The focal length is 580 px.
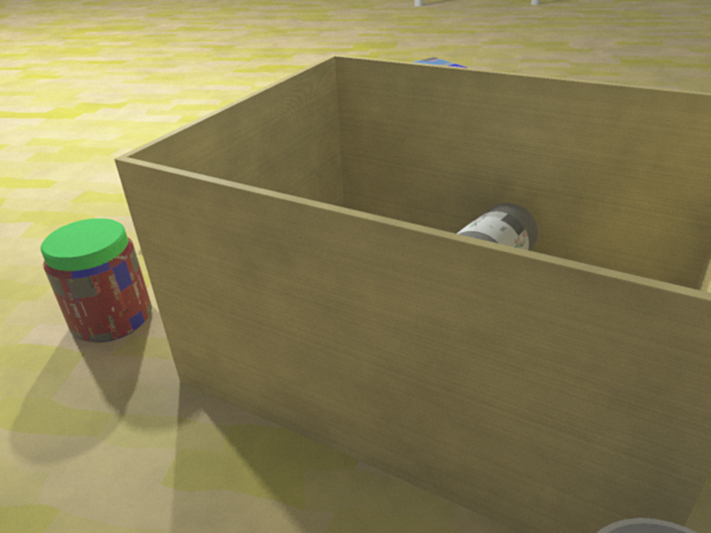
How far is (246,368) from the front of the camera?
46.7cm

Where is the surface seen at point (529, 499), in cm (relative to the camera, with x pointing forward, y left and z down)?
(37.8, -11.3, 15.2)

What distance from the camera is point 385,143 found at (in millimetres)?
643

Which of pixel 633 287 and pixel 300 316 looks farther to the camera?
pixel 300 316

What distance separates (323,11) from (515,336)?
188.1 centimetres

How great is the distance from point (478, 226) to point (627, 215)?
155mm

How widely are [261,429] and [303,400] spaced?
6.1cm

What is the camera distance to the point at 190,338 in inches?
19.13

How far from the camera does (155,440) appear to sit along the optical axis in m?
0.48

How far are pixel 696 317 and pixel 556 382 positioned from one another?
3.24 inches

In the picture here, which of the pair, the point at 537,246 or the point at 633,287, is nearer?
the point at 633,287

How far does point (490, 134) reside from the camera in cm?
57.7

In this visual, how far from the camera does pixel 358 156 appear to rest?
67.0 cm

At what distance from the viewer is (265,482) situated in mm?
442

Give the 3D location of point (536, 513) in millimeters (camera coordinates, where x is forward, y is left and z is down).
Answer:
(382, -119, 162)

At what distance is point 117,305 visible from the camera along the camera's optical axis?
565mm

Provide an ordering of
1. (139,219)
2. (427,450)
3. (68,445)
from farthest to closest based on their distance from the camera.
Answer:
1. (68,445)
2. (139,219)
3. (427,450)

